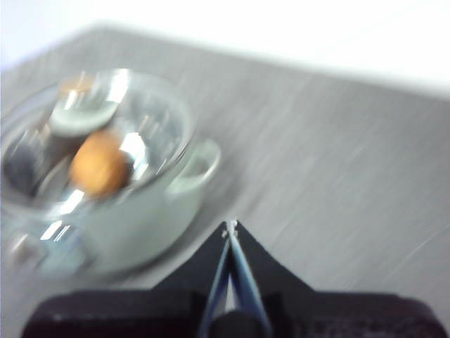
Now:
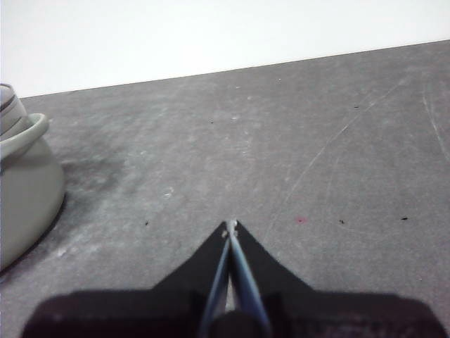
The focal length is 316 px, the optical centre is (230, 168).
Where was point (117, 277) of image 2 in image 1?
hidden
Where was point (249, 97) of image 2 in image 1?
[375, 125]
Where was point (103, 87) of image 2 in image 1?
[230, 49]
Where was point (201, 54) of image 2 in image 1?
[338, 48]
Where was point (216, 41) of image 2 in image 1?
[359, 40]
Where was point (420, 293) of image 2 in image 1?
out of view
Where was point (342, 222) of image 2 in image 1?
hidden
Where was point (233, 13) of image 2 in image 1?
[391, 19]
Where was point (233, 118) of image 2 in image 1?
[355, 150]
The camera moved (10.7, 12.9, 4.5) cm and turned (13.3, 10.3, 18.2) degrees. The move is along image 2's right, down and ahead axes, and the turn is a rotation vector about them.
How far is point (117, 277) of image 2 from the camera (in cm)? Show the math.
Same point in image 1: hidden, so can't triangulate
Depth ≈ 28.0 cm
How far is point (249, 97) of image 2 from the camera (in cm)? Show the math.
Same point in image 1: (375, 125)
Lens distortion: small
Corrected for the turn = (375, 125) rotated by (-13.3, -10.3, -18.2) degrees = (302, 167)
Shift in y = 167 - 97 = 70 px
Pixels from centre = 167 - 168 = -1 px
Depth = (focal length * move down - pixels from centre * move ahead) / shift = (316 * 12.9 - (-1) * 4.5) / 70 = (4076.4 - (-4.5)) / 70 = 4080.9 / 70 = 58.3 cm
